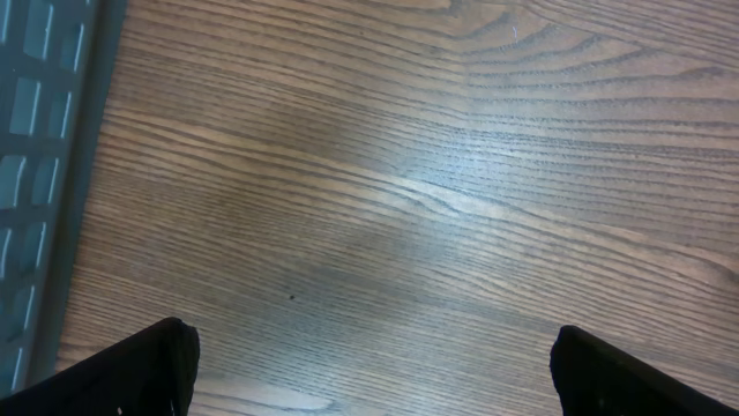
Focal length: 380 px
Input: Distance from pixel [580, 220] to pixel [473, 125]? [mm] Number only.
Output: 97
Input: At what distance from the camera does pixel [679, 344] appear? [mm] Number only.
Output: 260
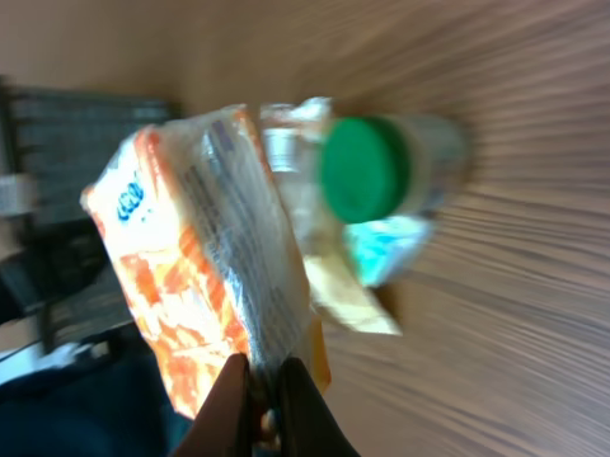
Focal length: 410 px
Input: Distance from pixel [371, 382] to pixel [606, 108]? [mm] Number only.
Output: 291
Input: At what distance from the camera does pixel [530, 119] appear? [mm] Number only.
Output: 245
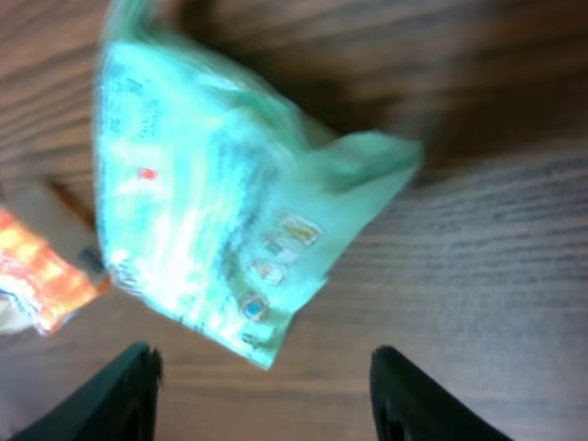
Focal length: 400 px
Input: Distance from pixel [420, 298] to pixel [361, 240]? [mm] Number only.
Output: 28
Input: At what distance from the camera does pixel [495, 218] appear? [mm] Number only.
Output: 108
